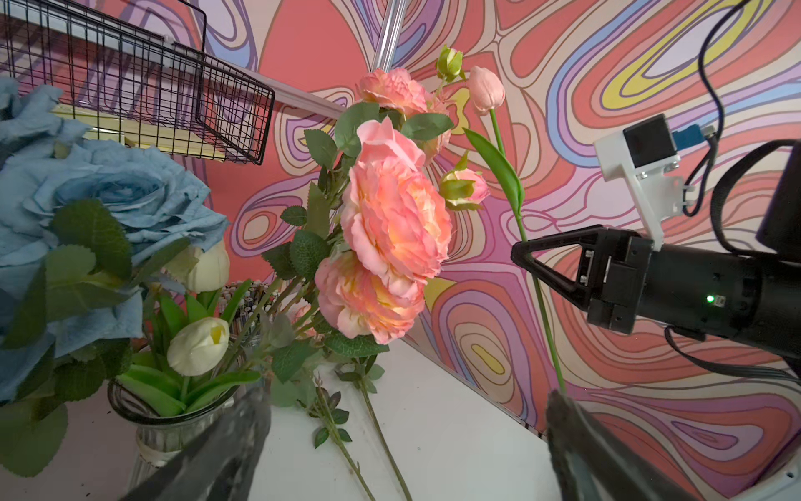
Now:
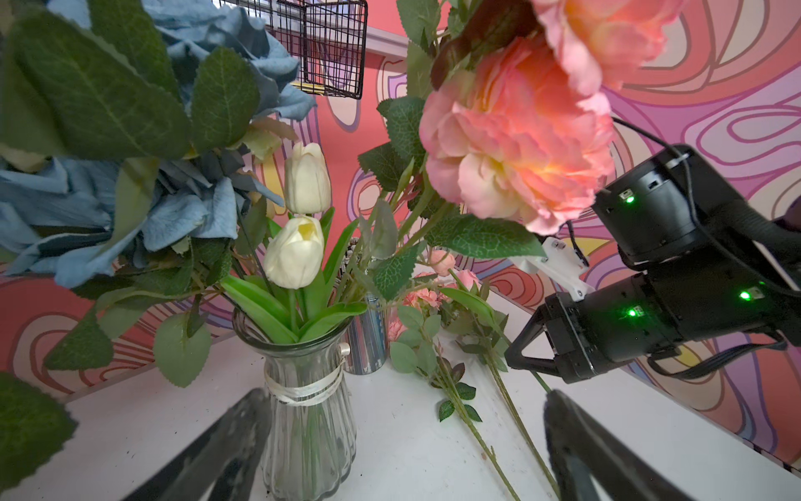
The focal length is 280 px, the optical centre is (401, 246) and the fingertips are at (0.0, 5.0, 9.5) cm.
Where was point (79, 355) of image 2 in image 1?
out of view
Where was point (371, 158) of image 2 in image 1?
[273, 256]
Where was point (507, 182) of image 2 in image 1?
[365, 323]
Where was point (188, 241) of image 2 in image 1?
[94, 350]
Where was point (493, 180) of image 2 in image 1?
[357, 321]
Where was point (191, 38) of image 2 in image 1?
[145, 225]
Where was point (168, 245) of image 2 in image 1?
[70, 352]
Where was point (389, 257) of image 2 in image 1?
[285, 346]
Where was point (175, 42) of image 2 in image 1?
[132, 230]
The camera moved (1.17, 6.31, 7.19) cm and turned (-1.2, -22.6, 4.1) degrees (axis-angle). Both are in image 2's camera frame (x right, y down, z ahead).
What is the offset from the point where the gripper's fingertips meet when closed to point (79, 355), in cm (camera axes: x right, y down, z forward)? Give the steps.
Same point in image 1: out of view, so can't triangulate
Depth: about 13.2 cm
Right of the camera: about -15.3 cm
Down from the camera: about 4.8 cm
Offset = (right, down, depth) - fingertips = (-15.3, 4.8, 13.2) - (0.0, 5.0, 9.5) = (-15.3, -0.2, 3.7) cm
Between the fingers? no
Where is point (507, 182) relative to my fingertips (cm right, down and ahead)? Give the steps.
Same point in image 1: (365, 323)
Lens distortion: small, but non-square pixels can throw off triangulation
Depth: about 10.0 cm
Right of the camera: about 3.8 cm
Down from the camera: about -2.1 cm
Offset = (right, down, depth) - fingertips = (3.8, -2.1, 10.0) - (0.0, 5.0, 9.5) = (3.8, -7.1, 0.5) cm
Between the fingers? no
